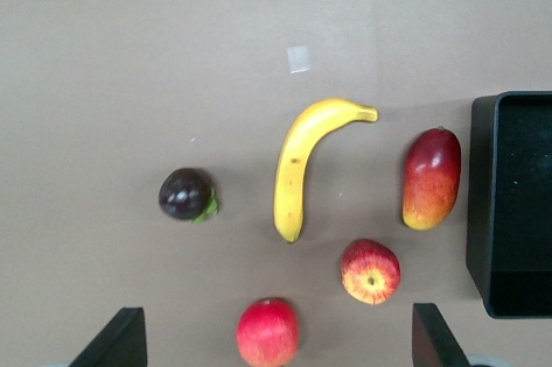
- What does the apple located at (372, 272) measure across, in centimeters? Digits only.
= 7.0
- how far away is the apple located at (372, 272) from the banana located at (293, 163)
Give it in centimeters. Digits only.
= 15.2
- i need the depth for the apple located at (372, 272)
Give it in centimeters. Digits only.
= 51.1
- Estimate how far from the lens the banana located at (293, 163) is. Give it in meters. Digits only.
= 0.521
